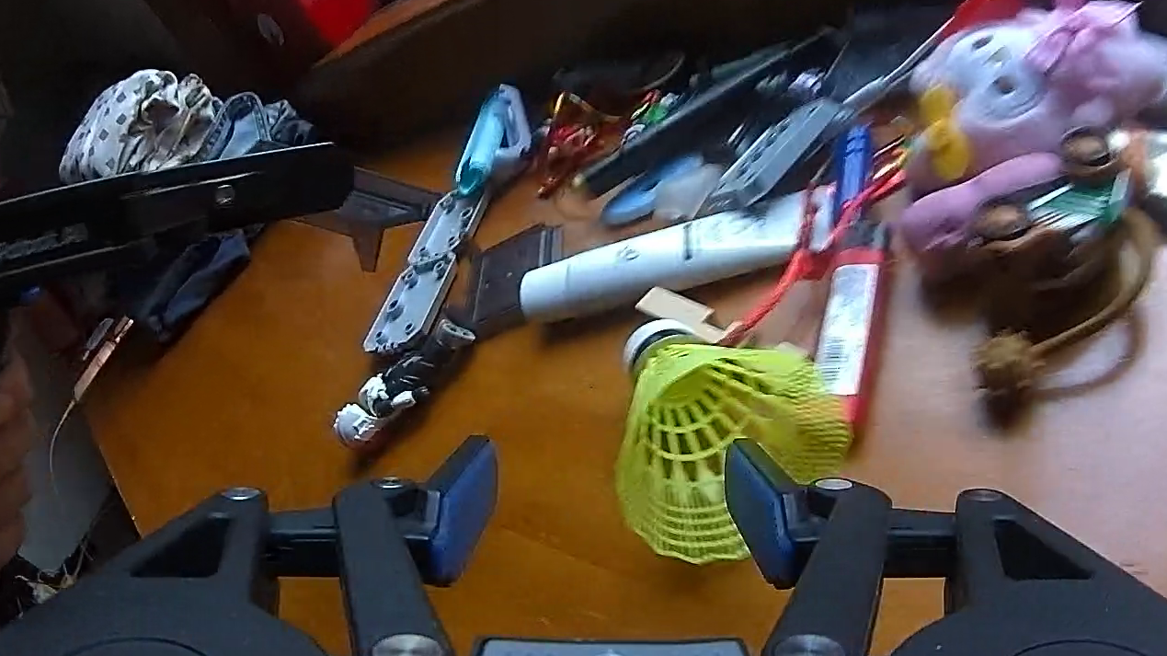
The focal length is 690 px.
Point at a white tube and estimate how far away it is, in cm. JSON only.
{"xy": [688, 256], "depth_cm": 26.4}
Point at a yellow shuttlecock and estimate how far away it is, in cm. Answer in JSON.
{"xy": [698, 397], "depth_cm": 18.0}
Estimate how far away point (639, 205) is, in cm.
32.1
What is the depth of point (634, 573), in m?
0.196
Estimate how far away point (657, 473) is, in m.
0.181
